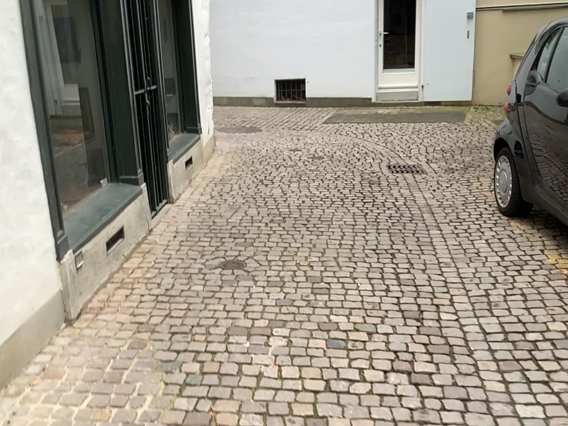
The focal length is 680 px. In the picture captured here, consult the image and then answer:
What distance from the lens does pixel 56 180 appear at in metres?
3.70

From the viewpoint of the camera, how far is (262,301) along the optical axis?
4011 mm

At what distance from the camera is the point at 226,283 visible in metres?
4.33

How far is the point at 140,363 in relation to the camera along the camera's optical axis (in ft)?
10.6

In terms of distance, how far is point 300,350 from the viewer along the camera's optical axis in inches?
133

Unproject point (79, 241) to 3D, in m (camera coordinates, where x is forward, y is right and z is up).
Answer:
(3.93, -1.20, -0.16)

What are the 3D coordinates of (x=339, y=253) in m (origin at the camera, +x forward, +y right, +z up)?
(4.90, 0.39, -0.29)

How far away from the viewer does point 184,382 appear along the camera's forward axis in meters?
3.05

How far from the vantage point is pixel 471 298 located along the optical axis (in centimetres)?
402

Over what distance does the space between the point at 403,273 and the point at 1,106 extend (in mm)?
2668

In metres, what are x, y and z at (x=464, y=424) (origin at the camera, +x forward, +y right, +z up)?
(2.73, 0.71, -0.83)

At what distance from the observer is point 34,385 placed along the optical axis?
300 centimetres

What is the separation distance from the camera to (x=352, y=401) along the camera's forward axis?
289 cm
